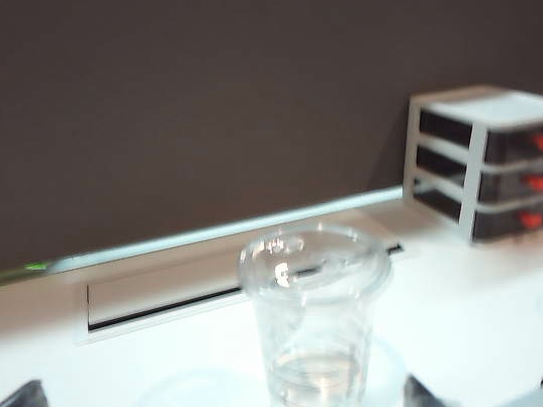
Give the depth of point 509,298 relative to the camera. (Unit: mm)

467 mm

How far is it from point 443,207 over to point 509,298, in mm?

165 mm

Point 12,284: more than 400 mm from the lens or not?

Yes

Check: point 86,366 nearer than 700 mm to camera?

Yes

What's the camera depth reading for point 93,84, in mm?

485 mm

Okay, point 11,320 versus point 443,207: which one's closer to the camera?

Point 11,320

Depth to point 400,108, please. (Unit: mm)

631 mm

Quick check: how far is point 93,84 from point 400,108, in mm?

392 mm

